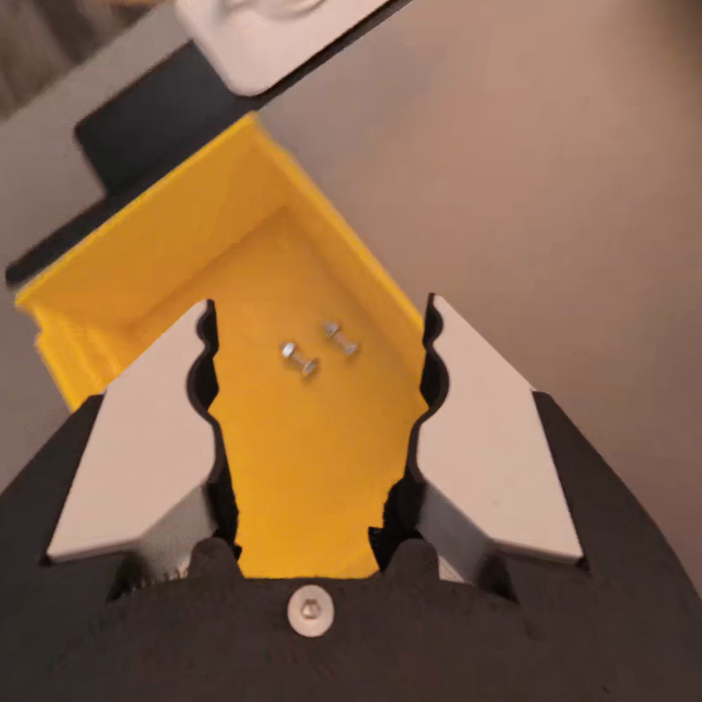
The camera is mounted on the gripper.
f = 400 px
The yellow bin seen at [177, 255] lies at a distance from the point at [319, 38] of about 25.2 cm.
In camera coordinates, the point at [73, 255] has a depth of 25.8 cm.
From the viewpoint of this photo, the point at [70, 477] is 6.9 cm away.
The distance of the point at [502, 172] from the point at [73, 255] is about 34.0 cm.
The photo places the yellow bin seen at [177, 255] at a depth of 32.1 cm.
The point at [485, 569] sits 6.6 cm from the camera.
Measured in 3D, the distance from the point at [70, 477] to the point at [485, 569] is 7.3 cm.
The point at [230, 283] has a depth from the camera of 35.4 cm.
